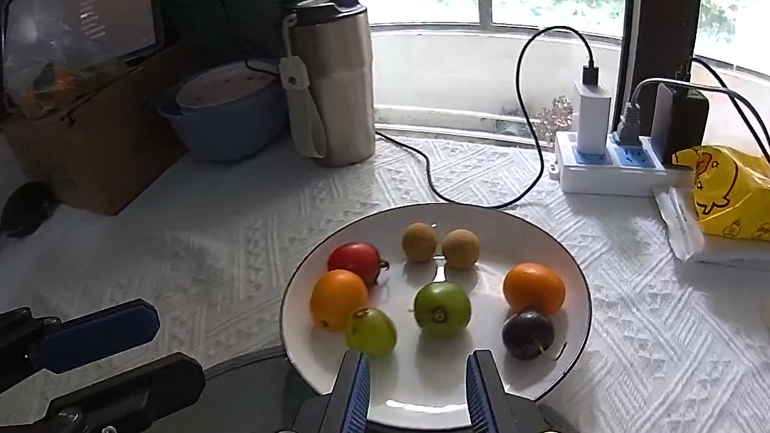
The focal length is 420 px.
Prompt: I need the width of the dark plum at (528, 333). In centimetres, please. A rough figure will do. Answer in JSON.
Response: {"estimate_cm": 3}

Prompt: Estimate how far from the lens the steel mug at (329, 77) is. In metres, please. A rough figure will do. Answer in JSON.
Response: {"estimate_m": 0.34}

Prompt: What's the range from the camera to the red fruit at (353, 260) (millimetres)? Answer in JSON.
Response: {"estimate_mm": 263}

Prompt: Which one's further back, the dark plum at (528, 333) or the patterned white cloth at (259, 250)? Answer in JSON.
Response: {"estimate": "patterned white cloth"}

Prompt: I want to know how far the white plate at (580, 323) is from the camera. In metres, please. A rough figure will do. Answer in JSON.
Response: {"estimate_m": 0.21}

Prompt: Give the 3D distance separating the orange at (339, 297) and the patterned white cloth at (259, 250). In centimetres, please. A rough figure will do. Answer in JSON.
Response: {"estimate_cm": 13}

